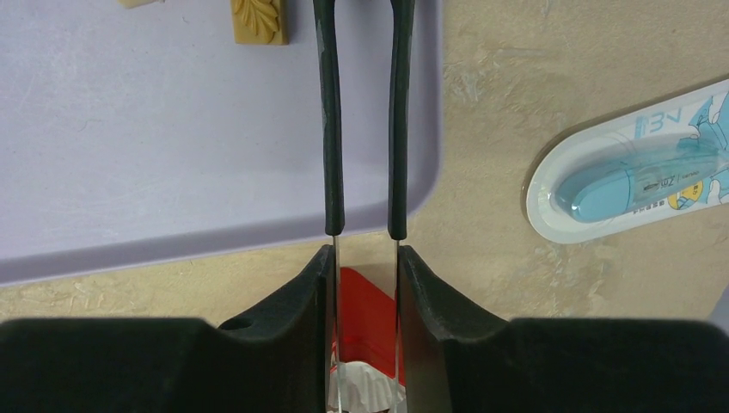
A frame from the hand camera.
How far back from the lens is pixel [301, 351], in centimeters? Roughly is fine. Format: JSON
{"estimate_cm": 7}
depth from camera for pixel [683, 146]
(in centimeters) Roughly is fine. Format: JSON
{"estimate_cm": 20}
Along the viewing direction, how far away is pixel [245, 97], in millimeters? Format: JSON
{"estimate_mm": 162}
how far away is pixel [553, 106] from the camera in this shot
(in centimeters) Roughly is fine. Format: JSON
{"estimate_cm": 19}
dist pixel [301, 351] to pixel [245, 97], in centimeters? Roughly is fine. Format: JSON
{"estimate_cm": 13}
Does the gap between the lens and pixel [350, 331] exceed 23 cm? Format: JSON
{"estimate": false}
